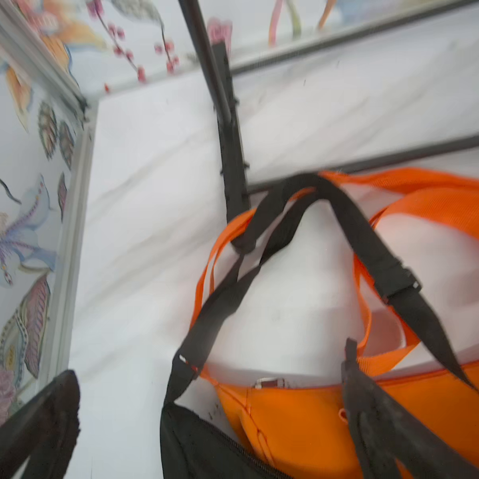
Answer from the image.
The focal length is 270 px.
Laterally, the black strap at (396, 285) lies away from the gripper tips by 15.1cm to the right.
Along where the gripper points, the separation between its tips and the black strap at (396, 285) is 11.7cm.
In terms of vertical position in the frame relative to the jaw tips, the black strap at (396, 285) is further up.
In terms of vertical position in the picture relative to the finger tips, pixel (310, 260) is further up.
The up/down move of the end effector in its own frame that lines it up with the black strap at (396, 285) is 4.8cm down.
